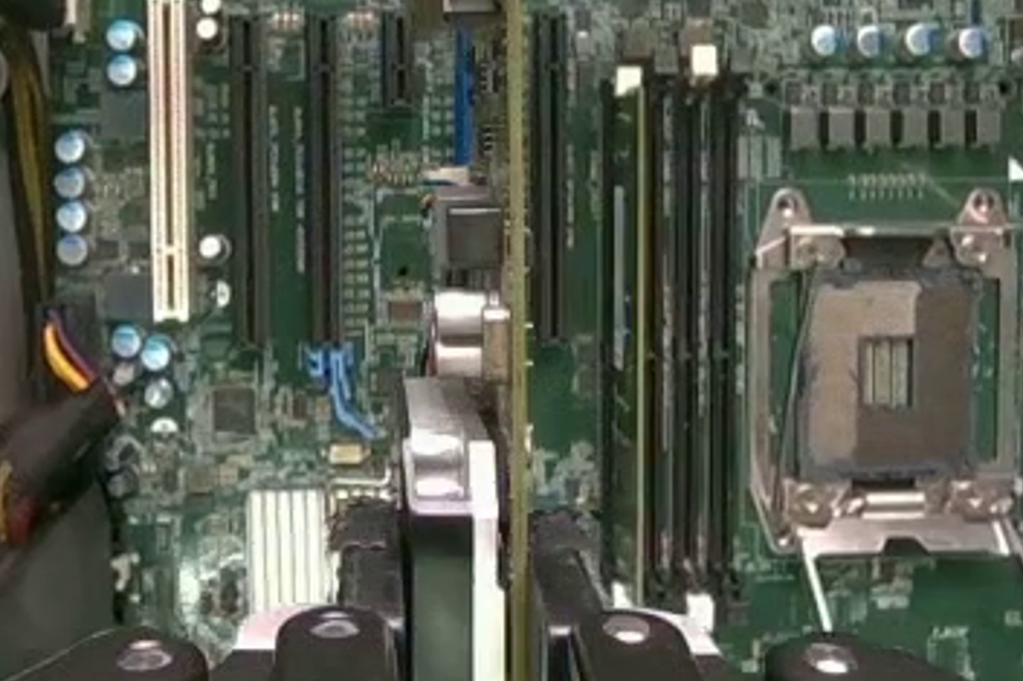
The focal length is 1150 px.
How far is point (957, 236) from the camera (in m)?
0.32
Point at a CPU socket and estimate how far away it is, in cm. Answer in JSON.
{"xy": [879, 323], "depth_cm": 31.9}
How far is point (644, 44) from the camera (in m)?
0.31
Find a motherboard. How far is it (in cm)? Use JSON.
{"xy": [847, 91], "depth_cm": 31.8}
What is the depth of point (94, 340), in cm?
30.3
